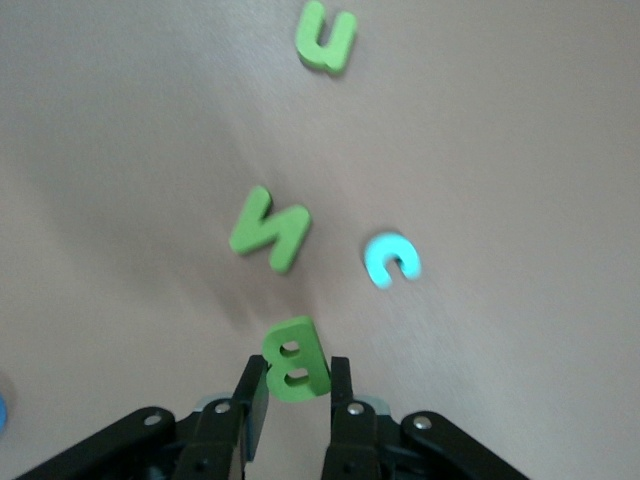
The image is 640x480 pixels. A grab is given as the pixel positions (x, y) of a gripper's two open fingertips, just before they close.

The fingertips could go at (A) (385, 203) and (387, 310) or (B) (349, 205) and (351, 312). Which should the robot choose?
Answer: A

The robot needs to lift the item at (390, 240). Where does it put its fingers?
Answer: [[353, 292], [422, 222]]

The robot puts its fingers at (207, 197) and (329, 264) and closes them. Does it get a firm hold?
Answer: Yes

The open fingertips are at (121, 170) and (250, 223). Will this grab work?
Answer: No

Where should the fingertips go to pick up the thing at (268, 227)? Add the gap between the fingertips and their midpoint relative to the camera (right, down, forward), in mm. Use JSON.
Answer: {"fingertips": [[219, 205], [322, 250]], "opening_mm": 52, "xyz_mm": [-24, -8, 182]}

